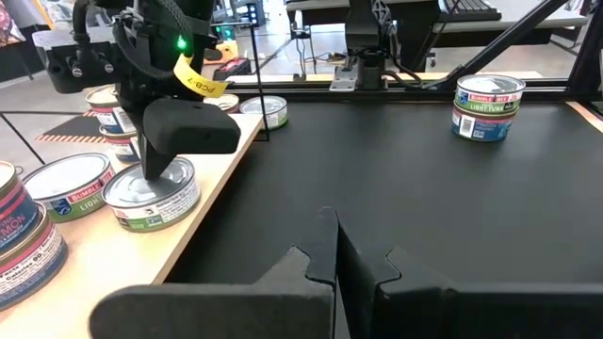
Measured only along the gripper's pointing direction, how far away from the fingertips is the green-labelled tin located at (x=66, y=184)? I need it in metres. About 0.183 m.
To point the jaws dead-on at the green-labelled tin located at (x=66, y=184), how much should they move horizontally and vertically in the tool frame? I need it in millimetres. Move the gripper 249 mm to the left and 59 mm down.
